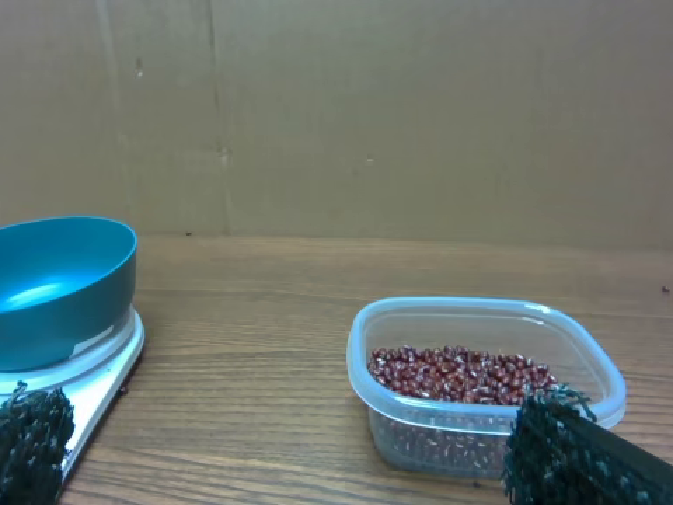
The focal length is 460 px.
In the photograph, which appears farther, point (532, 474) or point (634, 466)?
point (532, 474)

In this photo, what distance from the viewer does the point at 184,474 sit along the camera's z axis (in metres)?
0.288

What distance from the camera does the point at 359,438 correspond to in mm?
322

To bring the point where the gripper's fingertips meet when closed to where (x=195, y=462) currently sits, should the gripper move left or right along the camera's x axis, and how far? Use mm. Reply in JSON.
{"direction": "left", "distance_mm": 86}

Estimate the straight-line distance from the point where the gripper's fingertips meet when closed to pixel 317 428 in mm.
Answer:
251

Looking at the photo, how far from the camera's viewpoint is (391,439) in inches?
11.02

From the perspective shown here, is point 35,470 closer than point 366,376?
Yes

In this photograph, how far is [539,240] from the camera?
62.4cm

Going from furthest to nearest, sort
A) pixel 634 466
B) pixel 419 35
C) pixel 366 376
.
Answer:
pixel 419 35
pixel 366 376
pixel 634 466

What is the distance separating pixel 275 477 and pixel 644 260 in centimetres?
52.3

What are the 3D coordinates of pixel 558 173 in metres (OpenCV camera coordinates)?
(0.272, -0.098, 0.586)

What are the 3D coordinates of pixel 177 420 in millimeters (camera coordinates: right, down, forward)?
(-119, 125, 329)

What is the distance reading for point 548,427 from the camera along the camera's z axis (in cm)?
9.0

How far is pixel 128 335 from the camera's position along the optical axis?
36.7 centimetres

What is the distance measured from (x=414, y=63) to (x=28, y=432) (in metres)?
0.546

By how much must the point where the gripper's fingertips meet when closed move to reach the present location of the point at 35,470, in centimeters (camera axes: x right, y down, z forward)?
(-4.6, 0.5, -1.7)

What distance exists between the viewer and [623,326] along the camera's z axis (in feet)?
1.498

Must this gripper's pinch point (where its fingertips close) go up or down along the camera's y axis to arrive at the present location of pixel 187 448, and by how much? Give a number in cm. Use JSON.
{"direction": "down", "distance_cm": 10.1}

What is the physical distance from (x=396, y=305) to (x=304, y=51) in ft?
1.130

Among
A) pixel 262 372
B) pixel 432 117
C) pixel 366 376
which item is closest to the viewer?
pixel 366 376

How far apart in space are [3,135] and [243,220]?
35.3cm

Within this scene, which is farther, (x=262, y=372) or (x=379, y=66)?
(x=379, y=66)

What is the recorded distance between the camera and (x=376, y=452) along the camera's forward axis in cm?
31.2

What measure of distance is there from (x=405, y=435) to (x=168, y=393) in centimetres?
19.3

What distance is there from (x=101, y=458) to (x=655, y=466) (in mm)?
325

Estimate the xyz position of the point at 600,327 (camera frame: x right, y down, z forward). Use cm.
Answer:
(24.9, 7.1, 45.3)

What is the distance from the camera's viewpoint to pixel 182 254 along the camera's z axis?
0.580 metres
